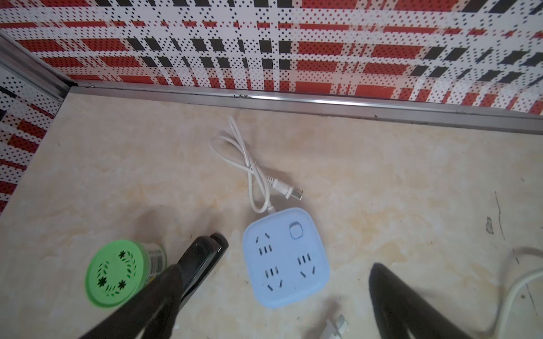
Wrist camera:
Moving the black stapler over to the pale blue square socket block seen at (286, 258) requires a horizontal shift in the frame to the right.
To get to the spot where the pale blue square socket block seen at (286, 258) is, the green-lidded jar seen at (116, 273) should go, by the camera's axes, 20 cm right, 1 cm up and 2 cm forward.
